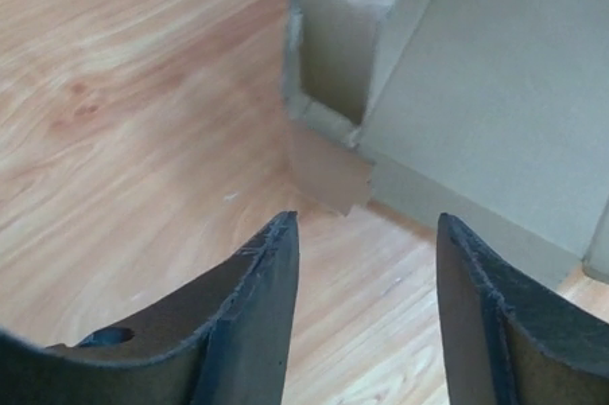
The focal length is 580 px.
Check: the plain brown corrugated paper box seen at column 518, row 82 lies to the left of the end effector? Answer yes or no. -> no
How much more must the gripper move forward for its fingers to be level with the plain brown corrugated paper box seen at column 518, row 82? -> 151 mm
